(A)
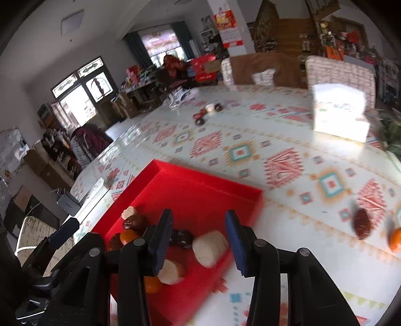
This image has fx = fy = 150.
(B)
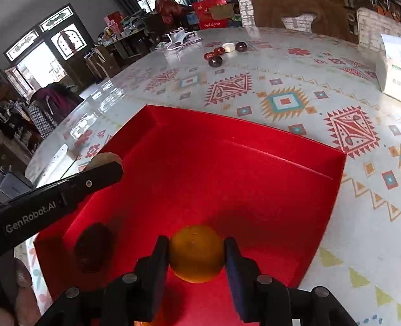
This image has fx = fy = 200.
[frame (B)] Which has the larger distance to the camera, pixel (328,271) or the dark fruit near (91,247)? The dark fruit near (91,247) is farther.
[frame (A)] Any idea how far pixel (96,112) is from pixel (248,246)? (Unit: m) Approximately 5.18 m.
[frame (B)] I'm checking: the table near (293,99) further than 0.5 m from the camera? no
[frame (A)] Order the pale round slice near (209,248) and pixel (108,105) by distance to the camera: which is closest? I'd say the pale round slice near (209,248).
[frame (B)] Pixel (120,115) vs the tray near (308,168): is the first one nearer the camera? no
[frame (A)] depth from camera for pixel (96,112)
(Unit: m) Around 3.71 m.
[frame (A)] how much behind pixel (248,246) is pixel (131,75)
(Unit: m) by 3.10 m
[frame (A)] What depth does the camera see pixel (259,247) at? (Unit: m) 0.07 m or so.
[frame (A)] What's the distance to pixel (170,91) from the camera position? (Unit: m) 2.94 m, roughly.
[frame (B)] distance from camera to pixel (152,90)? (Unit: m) Approximately 0.36 m.
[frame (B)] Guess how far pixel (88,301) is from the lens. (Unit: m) It's about 0.05 m away.
